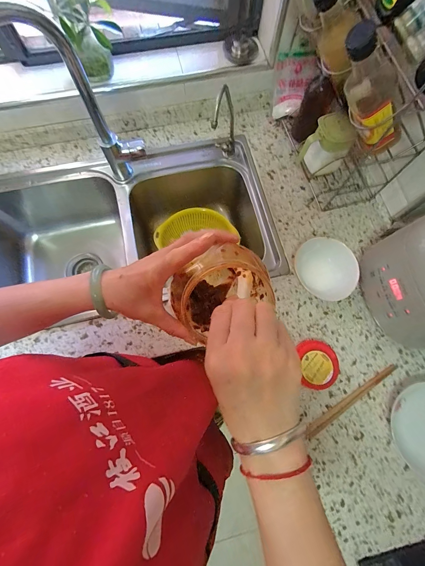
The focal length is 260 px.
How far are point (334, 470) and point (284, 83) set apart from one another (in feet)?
2.719

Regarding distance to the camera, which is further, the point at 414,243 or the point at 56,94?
the point at 56,94

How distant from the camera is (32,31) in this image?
0.656 m

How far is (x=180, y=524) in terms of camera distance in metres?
0.260

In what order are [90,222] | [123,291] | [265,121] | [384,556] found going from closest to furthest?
[123,291] < [384,556] < [265,121] < [90,222]

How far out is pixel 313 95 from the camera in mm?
556

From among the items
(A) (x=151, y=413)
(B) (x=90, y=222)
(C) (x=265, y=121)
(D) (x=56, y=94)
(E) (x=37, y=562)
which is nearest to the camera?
(E) (x=37, y=562)

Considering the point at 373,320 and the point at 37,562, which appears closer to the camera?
the point at 37,562

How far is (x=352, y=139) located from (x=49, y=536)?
671 mm

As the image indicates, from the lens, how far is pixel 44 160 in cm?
65.2

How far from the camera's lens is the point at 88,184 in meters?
0.688

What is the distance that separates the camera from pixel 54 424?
0.702 feet

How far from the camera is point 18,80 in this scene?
0.594 m

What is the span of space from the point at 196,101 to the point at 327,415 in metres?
0.787

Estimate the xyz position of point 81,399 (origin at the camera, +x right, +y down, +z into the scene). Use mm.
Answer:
(-127, 113, 252)

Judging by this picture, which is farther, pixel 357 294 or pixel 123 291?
pixel 357 294

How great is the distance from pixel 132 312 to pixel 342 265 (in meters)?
0.435

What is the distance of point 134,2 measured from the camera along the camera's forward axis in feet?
2.094

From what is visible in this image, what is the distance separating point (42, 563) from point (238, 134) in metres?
0.791

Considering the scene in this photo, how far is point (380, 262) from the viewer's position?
1.672 ft

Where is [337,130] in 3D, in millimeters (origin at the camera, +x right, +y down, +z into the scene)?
(247, -301, 513)

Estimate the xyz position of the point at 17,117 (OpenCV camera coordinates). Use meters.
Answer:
(-0.450, -0.383, 0.601)

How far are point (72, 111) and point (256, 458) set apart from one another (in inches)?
30.35
